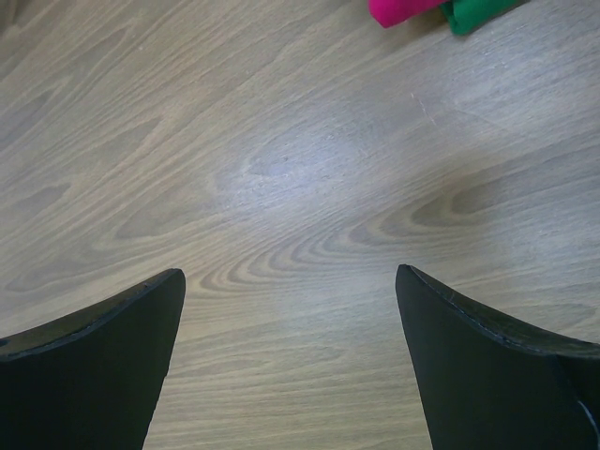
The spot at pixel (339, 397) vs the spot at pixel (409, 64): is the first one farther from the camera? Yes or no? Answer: yes
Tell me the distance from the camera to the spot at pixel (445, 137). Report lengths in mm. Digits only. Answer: 205
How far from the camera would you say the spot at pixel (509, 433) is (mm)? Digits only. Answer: 71
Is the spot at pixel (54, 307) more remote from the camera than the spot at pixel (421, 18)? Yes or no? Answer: yes
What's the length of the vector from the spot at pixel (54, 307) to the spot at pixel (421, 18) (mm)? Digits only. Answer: 441
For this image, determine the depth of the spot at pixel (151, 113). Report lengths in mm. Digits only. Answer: 288
